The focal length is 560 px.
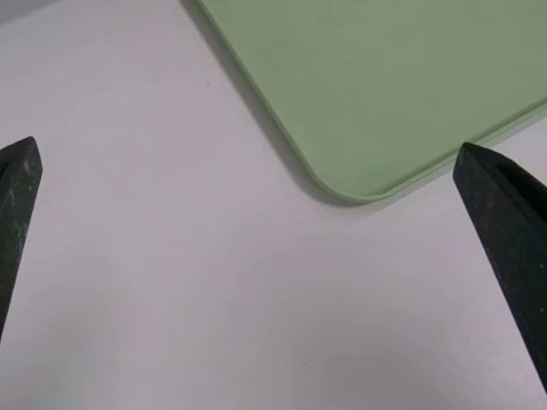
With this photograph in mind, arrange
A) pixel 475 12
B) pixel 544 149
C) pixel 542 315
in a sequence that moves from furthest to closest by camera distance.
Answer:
pixel 475 12 → pixel 544 149 → pixel 542 315

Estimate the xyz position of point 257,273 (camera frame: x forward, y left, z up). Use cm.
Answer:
(31.9, 1.0, -3.8)

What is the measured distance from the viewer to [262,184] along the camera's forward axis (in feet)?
1.101

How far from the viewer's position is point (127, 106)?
1.115 feet

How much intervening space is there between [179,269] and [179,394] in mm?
66

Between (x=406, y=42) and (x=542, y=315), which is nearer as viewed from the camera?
(x=542, y=315)

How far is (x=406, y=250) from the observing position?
1.098 feet

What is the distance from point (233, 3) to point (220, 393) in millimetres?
246

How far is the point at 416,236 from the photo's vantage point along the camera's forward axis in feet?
1.109

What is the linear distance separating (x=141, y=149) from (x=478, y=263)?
0.207m

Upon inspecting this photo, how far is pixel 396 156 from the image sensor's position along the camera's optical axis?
0.350 metres

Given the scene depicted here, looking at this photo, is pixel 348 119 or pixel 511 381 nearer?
pixel 511 381

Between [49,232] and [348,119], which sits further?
[348,119]

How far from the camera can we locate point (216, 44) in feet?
1.190

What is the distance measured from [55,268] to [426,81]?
25.7cm

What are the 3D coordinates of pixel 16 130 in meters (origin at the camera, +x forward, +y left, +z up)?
(0.325, 0.158, 0.046)

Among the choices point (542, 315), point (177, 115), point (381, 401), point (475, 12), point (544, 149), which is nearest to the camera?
point (542, 315)

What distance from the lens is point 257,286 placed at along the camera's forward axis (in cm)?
31.6

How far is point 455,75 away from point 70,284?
272 millimetres

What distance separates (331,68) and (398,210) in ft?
0.329

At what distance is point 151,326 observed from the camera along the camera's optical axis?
302 mm

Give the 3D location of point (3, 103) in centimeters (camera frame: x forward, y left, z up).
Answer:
(32.9, 16.9, 6.3)

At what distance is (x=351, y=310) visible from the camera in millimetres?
319
